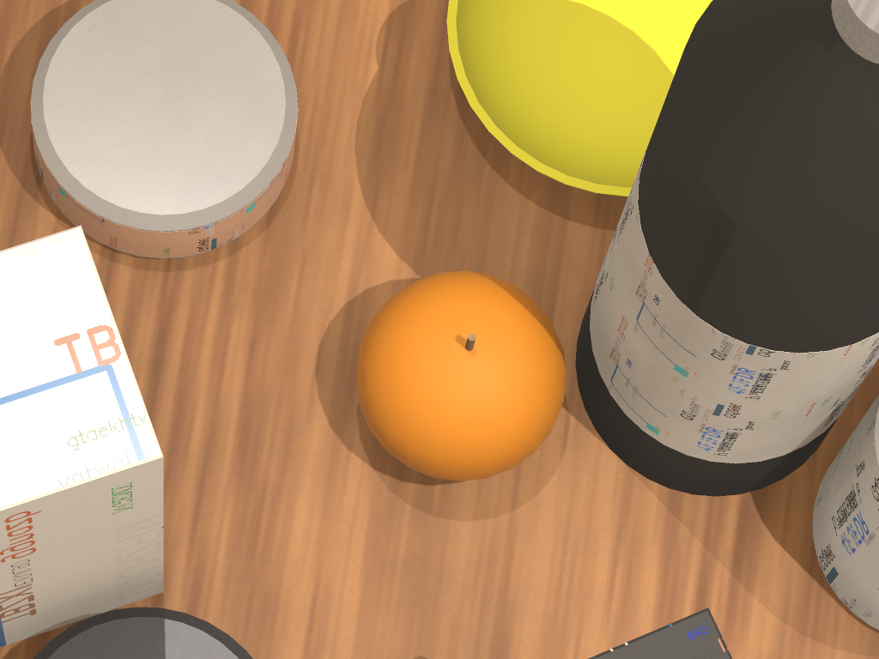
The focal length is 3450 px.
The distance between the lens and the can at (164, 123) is 109.4 cm.
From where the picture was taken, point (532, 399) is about 105.8 cm away.
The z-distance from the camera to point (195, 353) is 110.8 cm.
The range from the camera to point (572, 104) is 114.0 cm.
